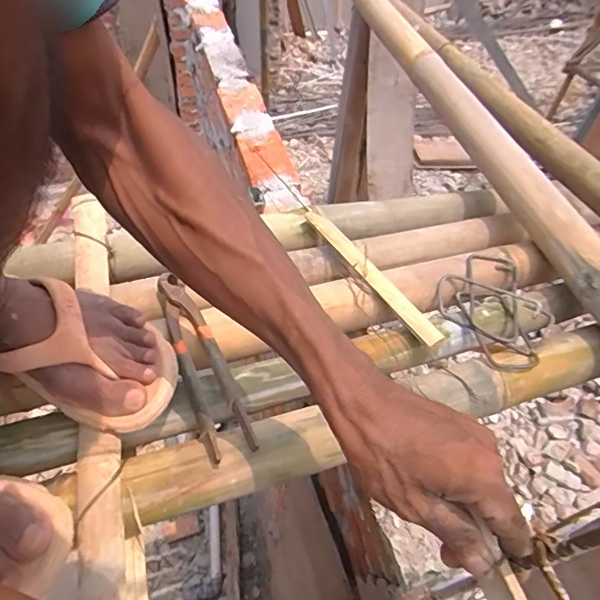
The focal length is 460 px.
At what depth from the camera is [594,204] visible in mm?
628

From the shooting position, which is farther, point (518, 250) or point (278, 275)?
point (518, 250)

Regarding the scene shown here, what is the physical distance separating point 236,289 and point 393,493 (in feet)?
0.508

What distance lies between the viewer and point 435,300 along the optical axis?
557 millimetres

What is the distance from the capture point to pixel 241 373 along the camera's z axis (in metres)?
0.486

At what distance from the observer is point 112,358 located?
424mm

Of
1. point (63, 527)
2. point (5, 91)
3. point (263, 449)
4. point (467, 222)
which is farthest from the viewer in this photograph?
point (467, 222)

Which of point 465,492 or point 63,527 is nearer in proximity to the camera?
point 465,492

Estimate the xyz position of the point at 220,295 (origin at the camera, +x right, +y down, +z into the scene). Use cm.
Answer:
(-5.2, -0.3, 30.4)

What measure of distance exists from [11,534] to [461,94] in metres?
0.771

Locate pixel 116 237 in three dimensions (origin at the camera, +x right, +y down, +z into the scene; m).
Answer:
(-0.217, -0.074, 0.549)

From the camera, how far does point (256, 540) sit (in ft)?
6.957

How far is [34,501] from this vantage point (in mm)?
372

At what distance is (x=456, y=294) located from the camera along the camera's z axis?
0.560 meters

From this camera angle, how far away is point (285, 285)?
0.290 meters

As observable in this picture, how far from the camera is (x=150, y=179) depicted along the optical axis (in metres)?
0.293

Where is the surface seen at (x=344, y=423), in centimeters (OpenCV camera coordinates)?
(2.7, 7.5, 27.8)

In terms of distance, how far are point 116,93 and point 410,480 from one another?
0.284 meters

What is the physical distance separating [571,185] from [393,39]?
429mm

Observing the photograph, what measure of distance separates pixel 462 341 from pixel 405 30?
2.034 ft

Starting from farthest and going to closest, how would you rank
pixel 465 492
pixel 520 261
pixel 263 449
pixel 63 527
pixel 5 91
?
pixel 520 261
pixel 263 449
pixel 63 527
pixel 465 492
pixel 5 91

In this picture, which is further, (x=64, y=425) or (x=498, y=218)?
(x=498, y=218)

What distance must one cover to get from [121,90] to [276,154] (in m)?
0.554
